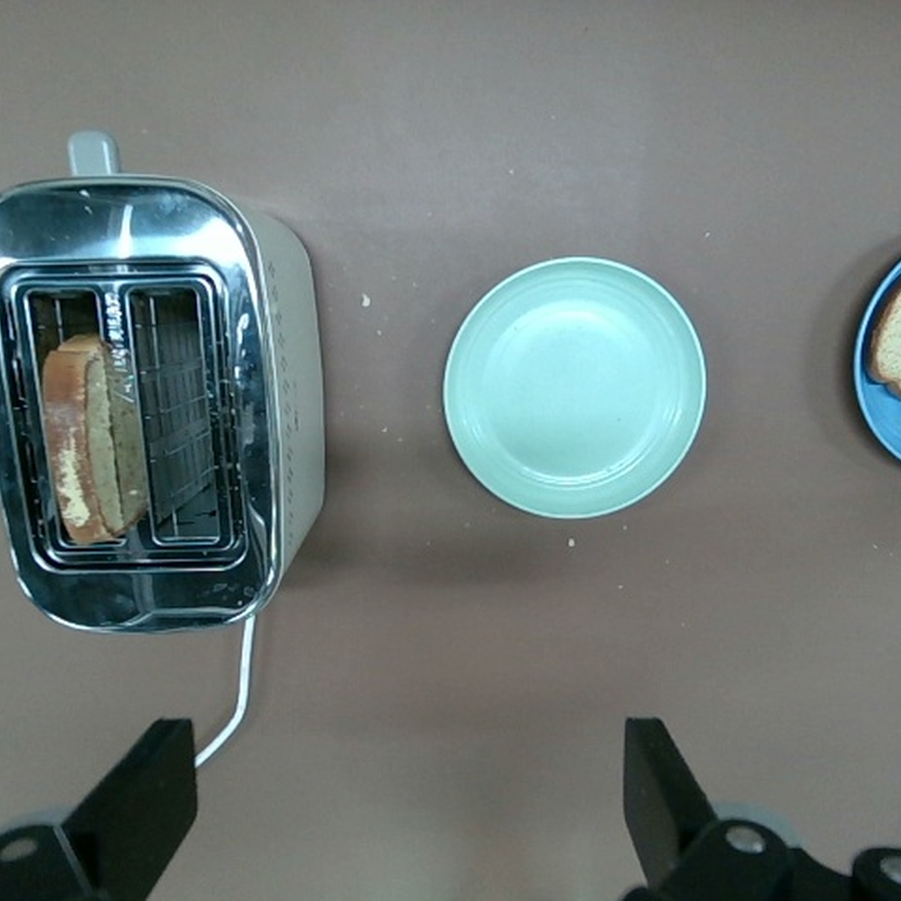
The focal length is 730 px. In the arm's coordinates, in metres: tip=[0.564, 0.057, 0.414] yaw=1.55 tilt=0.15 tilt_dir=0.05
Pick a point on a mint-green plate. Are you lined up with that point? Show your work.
Mint-green plate: at (575, 376)
Going straight down, the gripper lands at: (438, 410)
Offset right in the image ≈ 0.107 m
Offset up in the image ≈ 0.025 m
Image right, in the arm's axes = (cos(yaw), sin(yaw)) = (cos(1.55), sin(1.55)) = (0.021, 1.000)
Image up, in the arm's axes = (-sin(yaw), cos(yaw)) = (-1.000, 0.021)
Move = offset right · image right + offset up · image up = 0.107 · (0.021, 1.000) + 0.025 · (-1.000, 0.021) = (-0.023, 0.108) m
New position = tip + move = (0.564, 0.057) + (-0.023, 0.108) = (0.541, 0.165) m
Length of the move = √((-0.023)² + 0.108²) = 0.110 m
Lined up (within 0.02 m)? 0.110 ≥ 0.02, so no
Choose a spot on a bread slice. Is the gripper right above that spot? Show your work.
Bread slice: at (91, 423)
Going straight down, the gripper lands at: (438, 410)
Offset right in the image ≈ -0.164 m
Offset up in the image ≈ 0.037 m
Image right, in the arm's axes = (cos(yaw), sin(yaw)) = (cos(1.55), sin(1.55)) = (0.021, 1.000)
Image up, in the arm's axes = (-sin(yaw), cos(yaw)) = (-1.000, 0.021)
Move = offset right · image right + offset up · image up = -0.164 · (0.021, 1.000) + 0.037 · (-1.000, 0.021) = (-0.040, -0.163) m
New position = tip + move = (0.564, 0.057) + (-0.040, -0.163) = (0.524, -0.106) m
Length of the move = √((-0.040)² + (-0.163)²) = 0.168 m
Lined up (within 0.02 m)? 0.168 ≥ 0.02, so no
